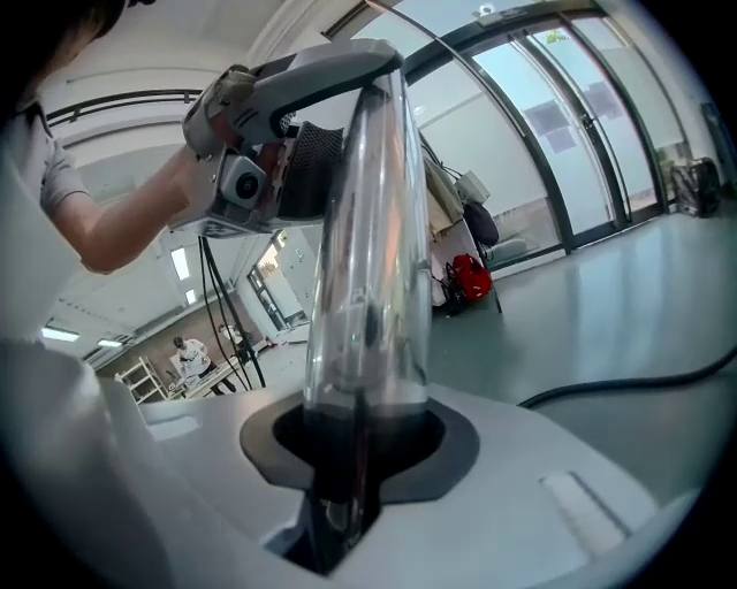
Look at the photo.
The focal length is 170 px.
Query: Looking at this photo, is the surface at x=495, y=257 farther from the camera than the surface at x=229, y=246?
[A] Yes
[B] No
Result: [B]
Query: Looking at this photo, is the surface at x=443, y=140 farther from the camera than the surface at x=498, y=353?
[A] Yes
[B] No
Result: [A]
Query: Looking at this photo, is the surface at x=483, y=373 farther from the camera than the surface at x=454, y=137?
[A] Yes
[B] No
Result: [B]
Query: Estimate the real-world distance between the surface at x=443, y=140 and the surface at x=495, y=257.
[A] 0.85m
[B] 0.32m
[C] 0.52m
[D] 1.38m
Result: [D]
